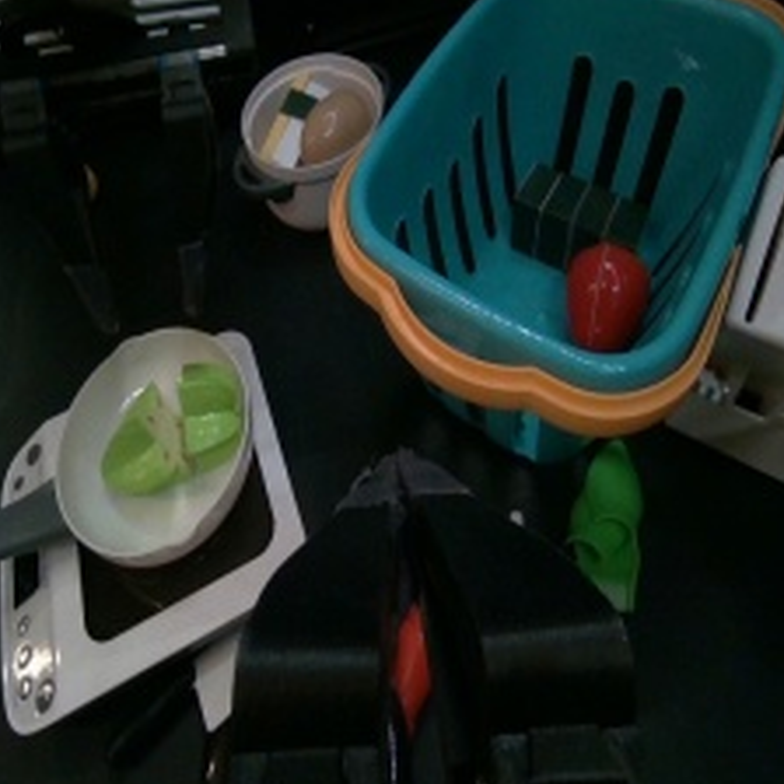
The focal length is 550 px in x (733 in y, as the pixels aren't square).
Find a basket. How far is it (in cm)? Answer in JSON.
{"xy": [635, 85], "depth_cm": 38.9}
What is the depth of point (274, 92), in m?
0.523
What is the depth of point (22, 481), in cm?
36.6
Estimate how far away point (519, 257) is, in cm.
44.6
